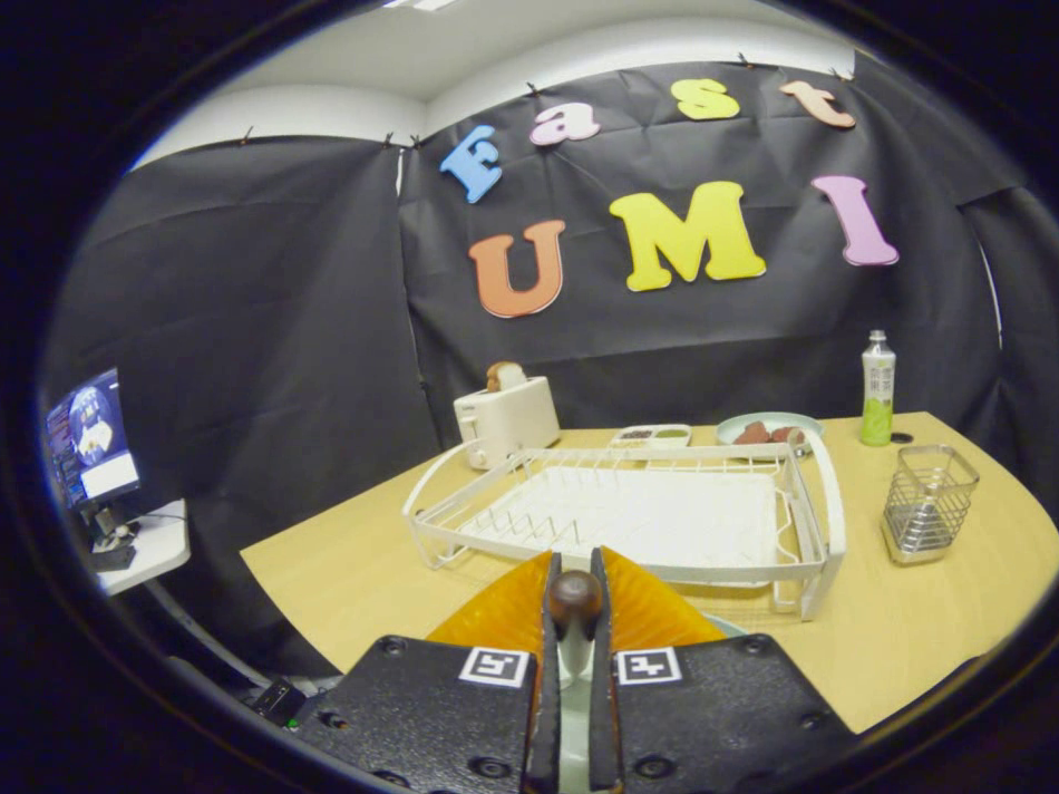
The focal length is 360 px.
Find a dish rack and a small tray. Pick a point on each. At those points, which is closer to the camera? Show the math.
Dish rack: at (637, 513), depth ≈ 42.3 cm
Small tray: at (650, 436), depth ≈ 78.1 cm
Compare the depths: 42.3 < 78.1
Closer to the camera: dish rack
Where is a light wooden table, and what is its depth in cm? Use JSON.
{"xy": [358, 569], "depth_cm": 35.9}
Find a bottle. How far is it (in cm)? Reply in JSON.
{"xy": [877, 388], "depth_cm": 43.5}
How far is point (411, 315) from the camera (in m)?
1.079
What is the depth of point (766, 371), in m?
0.759
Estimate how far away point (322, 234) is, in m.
0.716
